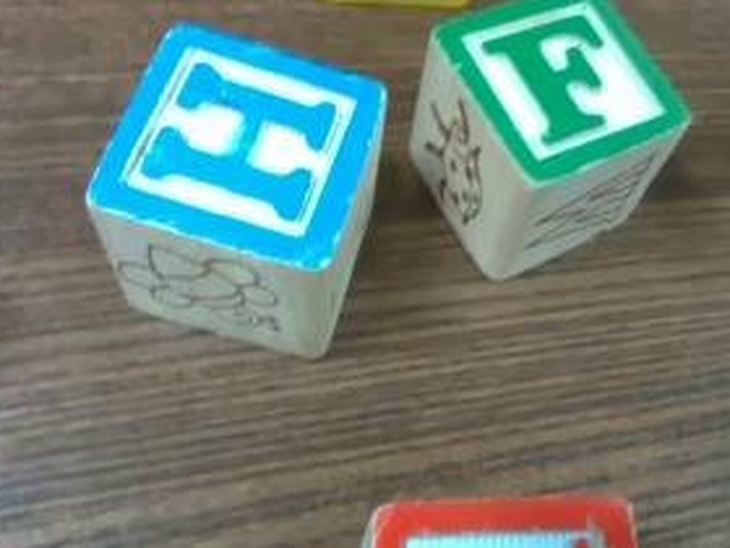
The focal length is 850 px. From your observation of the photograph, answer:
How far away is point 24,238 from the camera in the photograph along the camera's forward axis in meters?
0.141

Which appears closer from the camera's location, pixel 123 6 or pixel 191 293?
pixel 191 293

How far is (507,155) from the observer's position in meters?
0.117

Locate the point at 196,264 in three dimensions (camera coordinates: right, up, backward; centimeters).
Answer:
(-2.1, 0.1, -11.4)

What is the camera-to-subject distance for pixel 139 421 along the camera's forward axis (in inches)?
5.07

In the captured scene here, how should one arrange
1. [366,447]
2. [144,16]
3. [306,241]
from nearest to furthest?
[306,241], [366,447], [144,16]

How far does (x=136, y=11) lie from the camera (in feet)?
0.535

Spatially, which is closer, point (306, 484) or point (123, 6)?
point (306, 484)

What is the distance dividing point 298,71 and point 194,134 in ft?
0.055

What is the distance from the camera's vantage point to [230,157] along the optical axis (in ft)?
0.368

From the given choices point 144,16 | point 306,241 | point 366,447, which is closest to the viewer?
point 306,241

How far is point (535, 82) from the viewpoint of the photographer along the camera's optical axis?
0.121 meters

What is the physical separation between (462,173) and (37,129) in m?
0.070

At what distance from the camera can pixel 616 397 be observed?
0.133 meters

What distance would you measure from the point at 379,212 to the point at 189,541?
6.0 cm

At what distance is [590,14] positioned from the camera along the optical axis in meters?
0.126

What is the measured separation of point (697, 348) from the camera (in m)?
0.138

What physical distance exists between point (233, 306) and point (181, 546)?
0.110 feet

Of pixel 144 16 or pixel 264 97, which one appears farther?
pixel 144 16

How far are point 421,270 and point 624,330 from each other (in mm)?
36

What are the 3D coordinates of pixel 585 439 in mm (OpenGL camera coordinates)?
(35, -26, -130)

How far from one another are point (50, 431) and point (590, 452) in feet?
0.258

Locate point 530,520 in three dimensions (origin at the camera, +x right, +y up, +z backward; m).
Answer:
(0.018, -0.026, -0.089)
